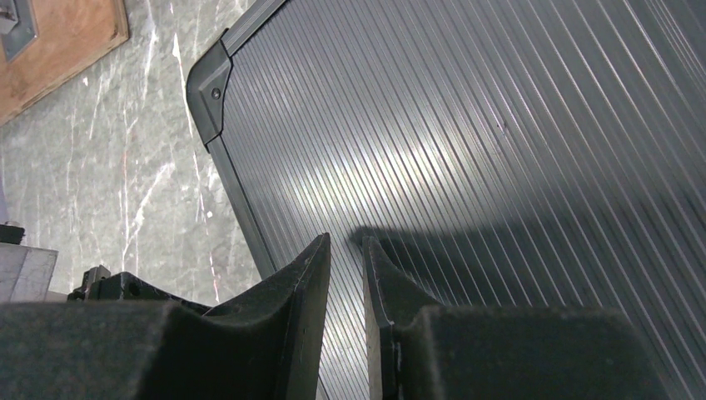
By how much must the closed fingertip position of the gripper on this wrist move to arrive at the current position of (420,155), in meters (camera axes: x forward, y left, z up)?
(-0.011, -0.029, 0.035)

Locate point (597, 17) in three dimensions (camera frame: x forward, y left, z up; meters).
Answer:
(0.108, -0.072, 0.054)

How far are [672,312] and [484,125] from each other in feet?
0.27

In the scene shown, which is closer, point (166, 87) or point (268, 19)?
point (268, 19)

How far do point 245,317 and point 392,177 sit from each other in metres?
0.09

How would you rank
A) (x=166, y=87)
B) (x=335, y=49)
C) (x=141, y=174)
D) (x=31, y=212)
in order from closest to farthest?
(x=335, y=49) < (x=166, y=87) < (x=141, y=174) < (x=31, y=212)

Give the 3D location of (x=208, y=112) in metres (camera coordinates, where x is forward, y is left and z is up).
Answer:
(0.191, 0.080, 0.045)

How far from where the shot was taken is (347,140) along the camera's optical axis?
15.3 centimetres

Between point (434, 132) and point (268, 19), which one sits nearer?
point (434, 132)

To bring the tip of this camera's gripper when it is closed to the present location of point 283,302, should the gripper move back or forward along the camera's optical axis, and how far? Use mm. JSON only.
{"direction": "back", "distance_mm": 70}

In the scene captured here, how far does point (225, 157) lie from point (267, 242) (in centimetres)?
5.1

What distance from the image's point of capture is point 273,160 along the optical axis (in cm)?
17.4

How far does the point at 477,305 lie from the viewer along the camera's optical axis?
13.5cm

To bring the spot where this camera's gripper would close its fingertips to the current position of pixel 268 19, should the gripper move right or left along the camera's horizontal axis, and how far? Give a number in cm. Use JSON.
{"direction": "left", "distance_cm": 3.6}

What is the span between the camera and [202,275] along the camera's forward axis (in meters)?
0.37

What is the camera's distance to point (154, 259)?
1.331 feet

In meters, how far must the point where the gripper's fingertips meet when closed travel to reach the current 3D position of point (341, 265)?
0.02

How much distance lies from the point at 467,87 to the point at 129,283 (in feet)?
0.62

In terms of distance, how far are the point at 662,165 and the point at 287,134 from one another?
0.14 meters

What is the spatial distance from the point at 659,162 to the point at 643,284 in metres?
0.04

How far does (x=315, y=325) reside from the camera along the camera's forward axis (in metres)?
0.10

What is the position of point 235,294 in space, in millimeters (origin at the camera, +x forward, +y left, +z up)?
(345, 119, -92)

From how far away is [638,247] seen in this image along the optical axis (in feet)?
0.36

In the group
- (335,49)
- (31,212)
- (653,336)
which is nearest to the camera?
(653,336)

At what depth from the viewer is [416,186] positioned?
0.462ft

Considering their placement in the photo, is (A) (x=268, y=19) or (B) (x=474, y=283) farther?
(A) (x=268, y=19)

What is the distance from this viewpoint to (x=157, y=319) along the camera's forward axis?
32 mm
